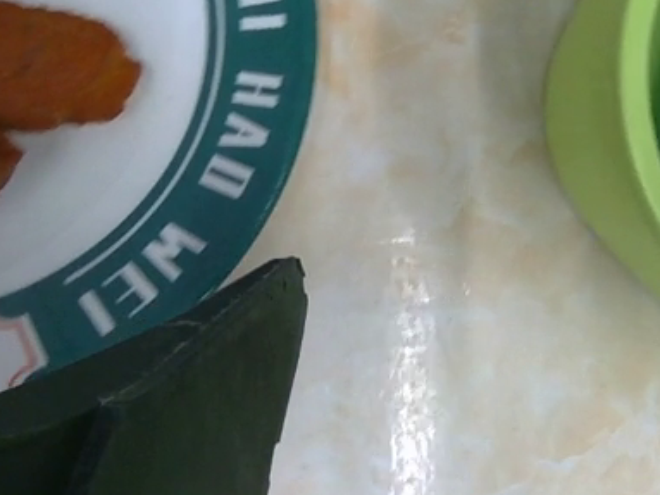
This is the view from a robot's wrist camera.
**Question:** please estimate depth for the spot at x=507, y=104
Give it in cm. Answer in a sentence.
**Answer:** The spot at x=507, y=104 lies at roughly 24.6 cm from the camera.

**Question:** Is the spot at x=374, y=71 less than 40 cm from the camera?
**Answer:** yes

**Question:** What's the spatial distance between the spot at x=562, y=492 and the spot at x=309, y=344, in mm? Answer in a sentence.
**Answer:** Measured point to point, the spot at x=562, y=492 and the spot at x=309, y=344 are 107 mm apart.

